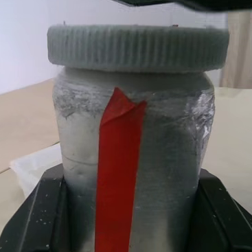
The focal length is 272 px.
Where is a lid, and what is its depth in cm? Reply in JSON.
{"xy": [138, 47], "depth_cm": 5.8}
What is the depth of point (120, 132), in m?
0.062
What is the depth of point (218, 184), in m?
0.078
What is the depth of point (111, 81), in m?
0.062
